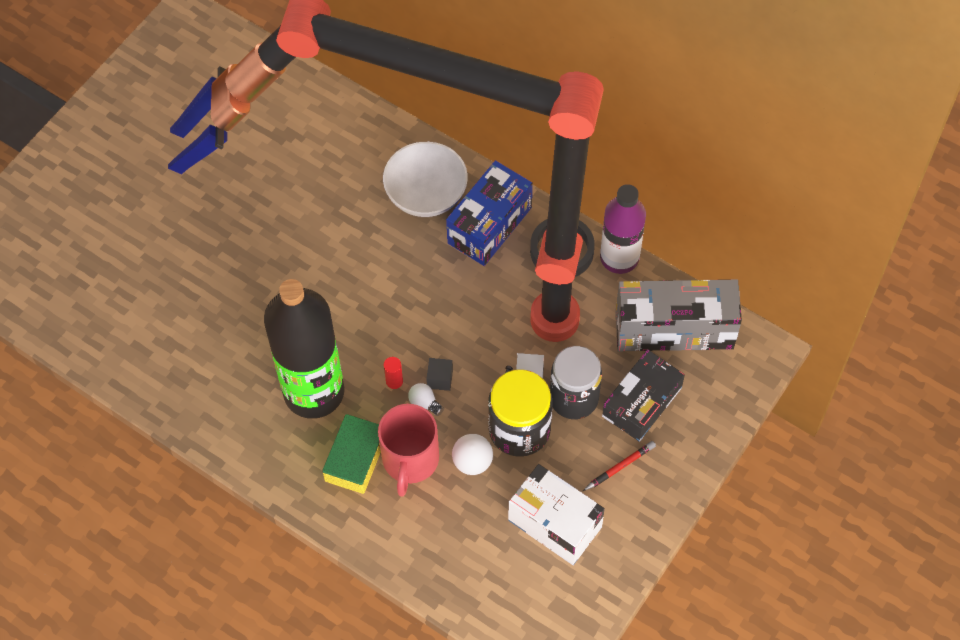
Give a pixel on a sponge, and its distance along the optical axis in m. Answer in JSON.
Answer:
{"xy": [353, 454], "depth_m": 2.443}

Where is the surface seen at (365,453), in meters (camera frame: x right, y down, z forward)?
(-0.158, 0.184, 2.443)

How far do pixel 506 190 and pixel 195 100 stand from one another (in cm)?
49.0

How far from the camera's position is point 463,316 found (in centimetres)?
258.1

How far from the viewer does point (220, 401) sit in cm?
252.3

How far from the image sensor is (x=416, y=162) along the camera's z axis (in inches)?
105.52

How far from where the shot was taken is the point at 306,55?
7.213 feet

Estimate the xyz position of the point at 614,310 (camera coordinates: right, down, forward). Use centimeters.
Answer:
(19.6, -1.4, 258.3)

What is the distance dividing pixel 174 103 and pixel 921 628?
1626 mm

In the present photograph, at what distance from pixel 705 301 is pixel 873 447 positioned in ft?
3.371

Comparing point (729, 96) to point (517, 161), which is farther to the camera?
point (517, 161)

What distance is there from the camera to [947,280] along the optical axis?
353.2 cm

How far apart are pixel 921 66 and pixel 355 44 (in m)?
0.759

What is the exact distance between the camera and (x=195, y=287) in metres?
2.606

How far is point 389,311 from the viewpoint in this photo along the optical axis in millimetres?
2585

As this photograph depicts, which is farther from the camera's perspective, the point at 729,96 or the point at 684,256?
the point at 684,256

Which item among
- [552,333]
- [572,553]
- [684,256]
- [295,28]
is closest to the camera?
[295,28]

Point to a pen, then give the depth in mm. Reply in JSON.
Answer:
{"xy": [621, 465], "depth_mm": 2463}

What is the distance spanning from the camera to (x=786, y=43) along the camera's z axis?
2.473m
